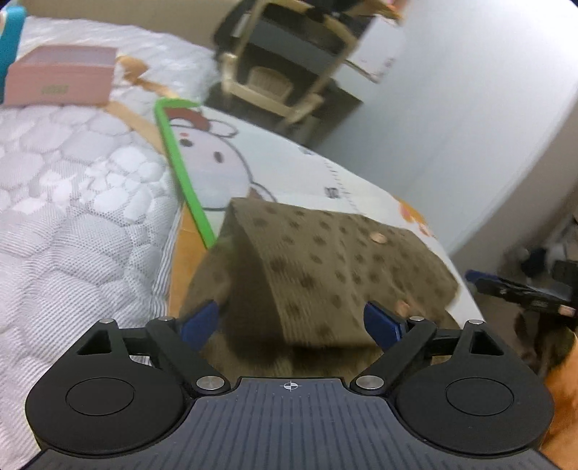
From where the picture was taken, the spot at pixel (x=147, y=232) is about 23 cm away.
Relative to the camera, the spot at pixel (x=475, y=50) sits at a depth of 79 cm.
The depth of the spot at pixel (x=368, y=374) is 7 cm.
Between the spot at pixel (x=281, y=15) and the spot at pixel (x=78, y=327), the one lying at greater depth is the spot at pixel (x=281, y=15).
